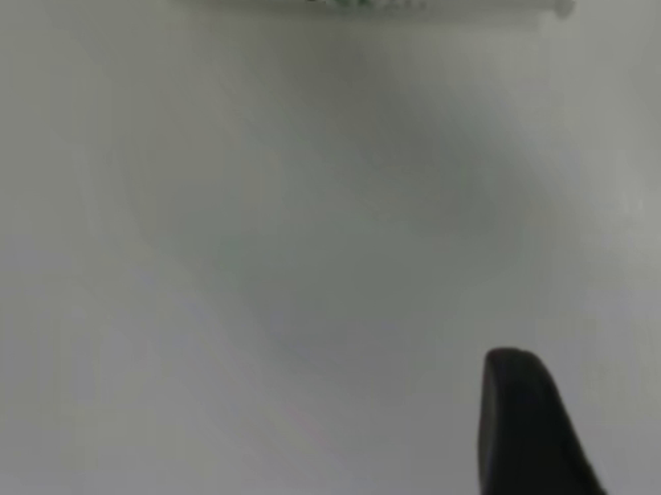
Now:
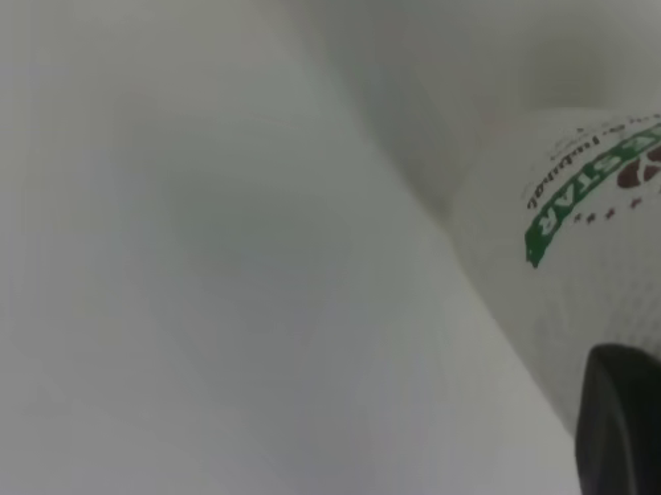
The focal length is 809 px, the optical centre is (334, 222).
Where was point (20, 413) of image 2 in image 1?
out of view
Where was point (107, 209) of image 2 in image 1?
out of view
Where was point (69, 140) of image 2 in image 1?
out of view
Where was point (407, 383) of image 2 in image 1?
[136, 210]
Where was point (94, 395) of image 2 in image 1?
out of view
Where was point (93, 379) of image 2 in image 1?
out of view
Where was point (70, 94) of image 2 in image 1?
out of view
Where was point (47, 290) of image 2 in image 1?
out of view
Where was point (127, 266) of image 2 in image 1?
out of view
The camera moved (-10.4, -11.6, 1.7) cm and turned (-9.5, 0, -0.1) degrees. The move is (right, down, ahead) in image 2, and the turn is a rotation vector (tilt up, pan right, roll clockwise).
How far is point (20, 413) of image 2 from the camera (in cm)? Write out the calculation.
Match in image 1: out of view, so can't triangulate
Depth: about 31.1 cm
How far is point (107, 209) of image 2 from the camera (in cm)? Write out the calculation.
Match in image 1: out of view, so can't triangulate
Depth: about 28.3 cm
